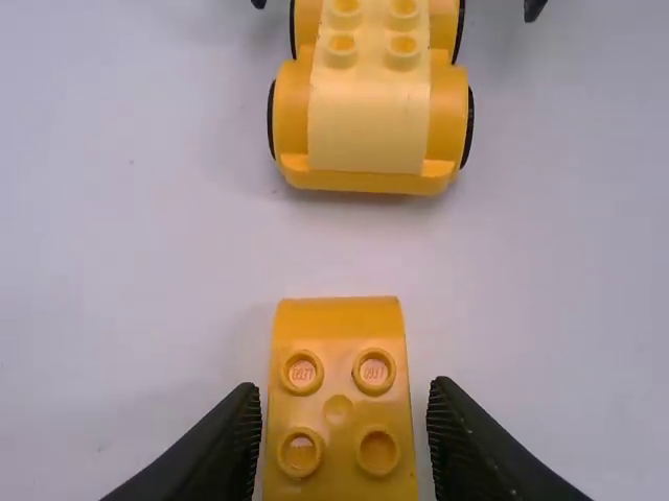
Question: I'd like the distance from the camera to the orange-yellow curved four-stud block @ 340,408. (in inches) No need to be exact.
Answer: approx. 3 in

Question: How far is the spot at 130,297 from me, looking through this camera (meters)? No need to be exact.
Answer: approx. 0.12 m

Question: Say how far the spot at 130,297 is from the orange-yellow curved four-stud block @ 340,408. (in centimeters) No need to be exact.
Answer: approx. 8 cm

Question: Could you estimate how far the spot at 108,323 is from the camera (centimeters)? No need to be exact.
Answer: approx. 12 cm

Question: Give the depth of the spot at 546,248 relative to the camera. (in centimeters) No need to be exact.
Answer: approx. 13 cm

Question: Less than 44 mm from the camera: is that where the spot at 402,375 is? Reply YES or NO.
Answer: NO

